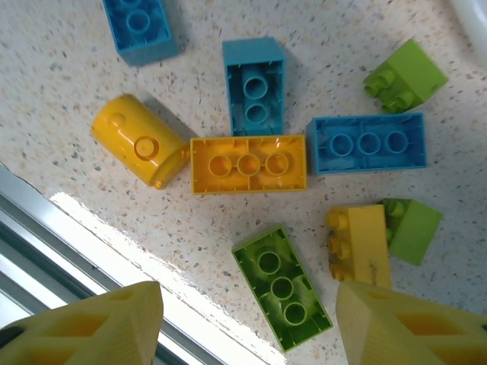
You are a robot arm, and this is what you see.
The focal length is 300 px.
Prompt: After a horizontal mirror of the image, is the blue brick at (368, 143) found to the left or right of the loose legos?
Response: left

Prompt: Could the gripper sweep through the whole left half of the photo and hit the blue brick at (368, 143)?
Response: no

